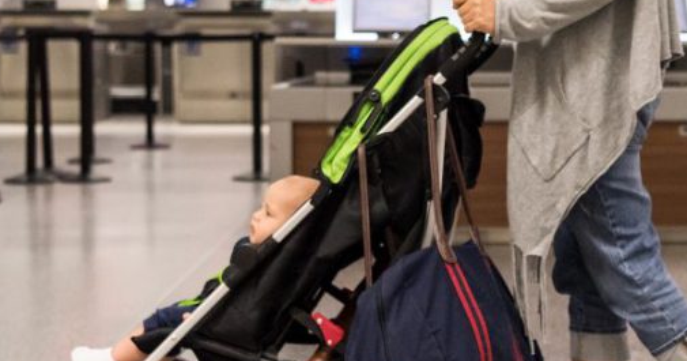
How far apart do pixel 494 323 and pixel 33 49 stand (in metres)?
7.55

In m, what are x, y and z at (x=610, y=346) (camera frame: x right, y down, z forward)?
(0.50, 0.31, 2.76)

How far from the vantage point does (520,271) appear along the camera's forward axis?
261 centimetres

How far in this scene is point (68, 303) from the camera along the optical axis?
5.13 meters

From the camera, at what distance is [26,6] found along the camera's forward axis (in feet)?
52.3

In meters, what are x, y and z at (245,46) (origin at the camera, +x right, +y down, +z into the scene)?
(-0.99, -1.36, 15.25)

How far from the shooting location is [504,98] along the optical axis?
20.7ft

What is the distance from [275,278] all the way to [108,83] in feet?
48.0

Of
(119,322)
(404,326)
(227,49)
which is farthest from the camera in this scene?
(227,49)

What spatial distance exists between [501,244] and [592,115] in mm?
4065

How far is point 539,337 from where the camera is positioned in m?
2.55

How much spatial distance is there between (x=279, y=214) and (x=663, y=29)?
0.78m

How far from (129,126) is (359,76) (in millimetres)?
9217

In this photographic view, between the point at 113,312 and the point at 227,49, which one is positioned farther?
the point at 227,49

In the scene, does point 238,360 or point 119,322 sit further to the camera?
point 119,322

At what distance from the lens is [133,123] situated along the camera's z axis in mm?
16084

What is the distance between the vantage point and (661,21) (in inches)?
103

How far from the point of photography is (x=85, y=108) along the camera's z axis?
9.86 metres

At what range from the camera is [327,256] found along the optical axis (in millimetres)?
2695

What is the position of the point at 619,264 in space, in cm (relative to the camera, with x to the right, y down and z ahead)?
(48, 15, 260)

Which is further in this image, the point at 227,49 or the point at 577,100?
the point at 227,49

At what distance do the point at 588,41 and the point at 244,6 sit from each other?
529 inches

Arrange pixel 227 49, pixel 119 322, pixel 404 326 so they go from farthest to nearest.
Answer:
pixel 227 49
pixel 119 322
pixel 404 326
